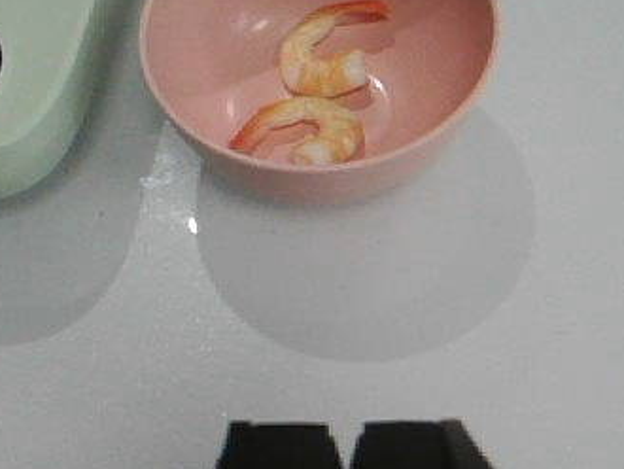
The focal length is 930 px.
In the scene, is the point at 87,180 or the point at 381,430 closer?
the point at 381,430

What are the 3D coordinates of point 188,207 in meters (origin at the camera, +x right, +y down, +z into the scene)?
(-0.050, -0.011, 0.375)

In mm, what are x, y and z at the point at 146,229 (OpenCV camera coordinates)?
(-66, -2, 371)

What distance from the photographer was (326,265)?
0.357m

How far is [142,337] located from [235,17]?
136 millimetres

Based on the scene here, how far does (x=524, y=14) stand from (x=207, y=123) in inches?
6.13

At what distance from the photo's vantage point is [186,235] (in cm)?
36.8

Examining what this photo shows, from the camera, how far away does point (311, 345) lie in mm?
340

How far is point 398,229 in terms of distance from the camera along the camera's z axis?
363 millimetres

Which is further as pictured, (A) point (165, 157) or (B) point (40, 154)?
(A) point (165, 157)

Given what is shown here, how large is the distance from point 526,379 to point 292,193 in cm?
10.6

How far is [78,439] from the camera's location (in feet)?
1.074

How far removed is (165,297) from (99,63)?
9.7cm

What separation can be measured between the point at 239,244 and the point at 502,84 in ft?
0.438

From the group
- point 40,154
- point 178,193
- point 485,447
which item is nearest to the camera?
point 485,447

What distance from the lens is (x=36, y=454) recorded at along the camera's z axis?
325mm

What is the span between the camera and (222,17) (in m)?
0.379

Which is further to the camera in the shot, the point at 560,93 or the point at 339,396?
the point at 560,93

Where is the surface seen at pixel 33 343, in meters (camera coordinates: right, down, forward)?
(-0.103, 0.040, 0.348)

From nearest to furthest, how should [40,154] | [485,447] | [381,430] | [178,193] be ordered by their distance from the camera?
[381,430]
[485,447]
[40,154]
[178,193]

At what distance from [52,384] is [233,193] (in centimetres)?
10.1

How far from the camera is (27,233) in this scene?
37.3cm

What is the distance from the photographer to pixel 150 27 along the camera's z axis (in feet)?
1.135
